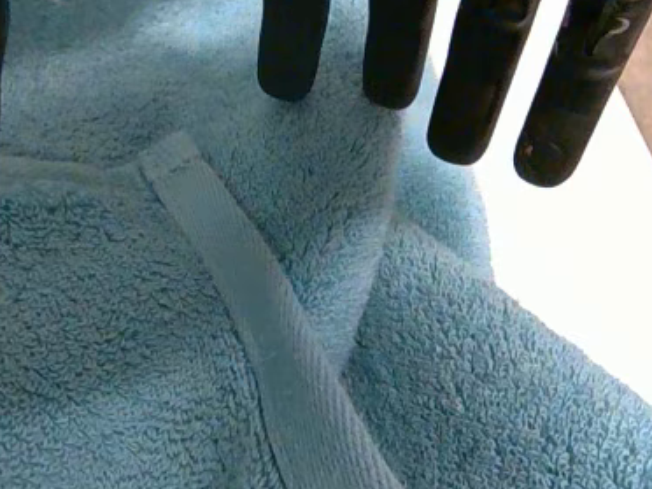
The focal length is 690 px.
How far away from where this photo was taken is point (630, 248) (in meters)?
0.472

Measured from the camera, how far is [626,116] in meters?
0.565

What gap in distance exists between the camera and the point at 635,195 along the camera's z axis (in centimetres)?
51.2

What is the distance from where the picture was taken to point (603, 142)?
51.3 centimetres

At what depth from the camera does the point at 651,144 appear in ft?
1.910
